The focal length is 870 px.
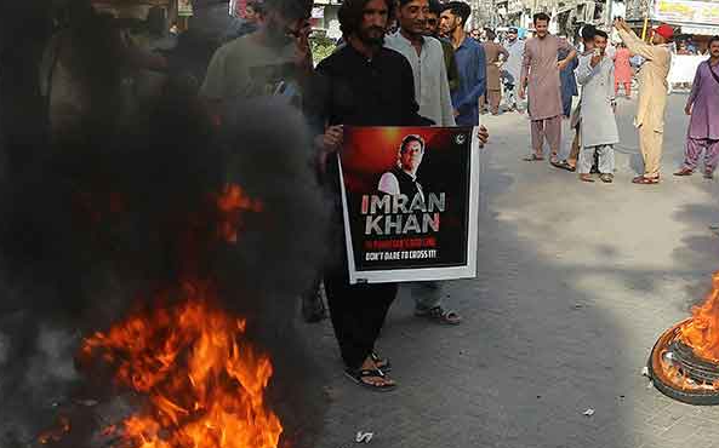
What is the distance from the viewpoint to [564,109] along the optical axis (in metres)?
14.7

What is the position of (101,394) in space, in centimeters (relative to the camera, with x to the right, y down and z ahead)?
(-87, 57, 294)

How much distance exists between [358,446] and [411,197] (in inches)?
59.7

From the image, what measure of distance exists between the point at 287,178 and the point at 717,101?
943cm

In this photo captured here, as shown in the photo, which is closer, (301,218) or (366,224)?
(301,218)

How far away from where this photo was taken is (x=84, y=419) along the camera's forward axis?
300cm

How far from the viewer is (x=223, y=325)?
2.84 m

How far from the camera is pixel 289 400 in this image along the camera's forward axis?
10.3ft

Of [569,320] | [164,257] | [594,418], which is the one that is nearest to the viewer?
[164,257]

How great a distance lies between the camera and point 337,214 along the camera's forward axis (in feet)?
15.6

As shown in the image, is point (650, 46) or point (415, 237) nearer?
point (415, 237)

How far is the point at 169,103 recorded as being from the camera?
8.68 feet

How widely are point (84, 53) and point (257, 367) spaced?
45.3 inches

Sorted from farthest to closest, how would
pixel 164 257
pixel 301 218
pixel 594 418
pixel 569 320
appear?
pixel 569 320
pixel 594 418
pixel 301 218
pixel 164 257

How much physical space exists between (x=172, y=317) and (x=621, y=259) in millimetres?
5580

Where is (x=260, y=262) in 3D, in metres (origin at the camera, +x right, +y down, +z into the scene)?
(-0.34, 0.13, 3.00)

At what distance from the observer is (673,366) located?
4618mm

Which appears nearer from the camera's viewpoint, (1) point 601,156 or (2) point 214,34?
(2) point 214,34

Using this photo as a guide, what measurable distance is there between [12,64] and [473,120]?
229 inches

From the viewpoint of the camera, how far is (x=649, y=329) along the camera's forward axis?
5.69 m

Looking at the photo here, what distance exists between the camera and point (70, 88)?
8.19 ft

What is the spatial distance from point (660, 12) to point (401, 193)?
4908 cm

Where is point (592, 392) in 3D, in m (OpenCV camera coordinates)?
(1.27, 0.92, 4.66)
